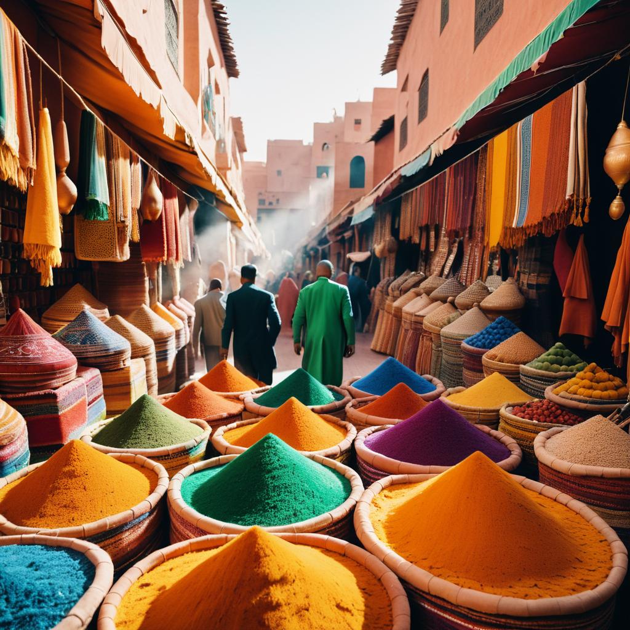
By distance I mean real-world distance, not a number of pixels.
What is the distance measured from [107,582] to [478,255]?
453 centimetres

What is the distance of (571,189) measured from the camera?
2373 millimetres

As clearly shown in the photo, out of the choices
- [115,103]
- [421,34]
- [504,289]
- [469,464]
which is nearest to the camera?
[469,464]

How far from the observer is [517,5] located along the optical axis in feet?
13.7

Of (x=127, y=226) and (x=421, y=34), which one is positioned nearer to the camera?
(x=127, y=226)

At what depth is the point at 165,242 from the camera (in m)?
3.81

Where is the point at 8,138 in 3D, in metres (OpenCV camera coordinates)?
(-0.91, -0.52, 1.47)

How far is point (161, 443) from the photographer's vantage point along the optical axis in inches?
66.3

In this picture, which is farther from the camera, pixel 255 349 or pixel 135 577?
pixel 255 349

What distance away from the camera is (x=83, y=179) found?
2.48 meters

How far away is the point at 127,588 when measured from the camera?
3.35 ft

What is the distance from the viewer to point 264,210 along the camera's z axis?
30.6m

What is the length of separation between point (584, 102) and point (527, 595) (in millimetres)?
2238

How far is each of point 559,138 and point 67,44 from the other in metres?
2.46

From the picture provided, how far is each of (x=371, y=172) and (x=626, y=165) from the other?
1332cm

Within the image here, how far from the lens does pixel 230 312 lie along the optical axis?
390 cm

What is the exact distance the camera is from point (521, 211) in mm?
2953

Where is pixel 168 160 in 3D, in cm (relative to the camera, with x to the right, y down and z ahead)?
(-134, -141, 451)

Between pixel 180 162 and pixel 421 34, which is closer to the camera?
pixel 180 162

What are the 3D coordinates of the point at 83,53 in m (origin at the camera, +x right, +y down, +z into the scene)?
(-1.10, -1.24, 2.34)

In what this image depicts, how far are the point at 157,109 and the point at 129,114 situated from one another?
2.10 ft

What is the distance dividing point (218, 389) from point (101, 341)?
697mm

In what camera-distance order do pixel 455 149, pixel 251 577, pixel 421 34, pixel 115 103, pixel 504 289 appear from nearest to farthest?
pixel 251 577, pixel 115 103, pixel 504 289, pixel 455 149, pixel 421 34
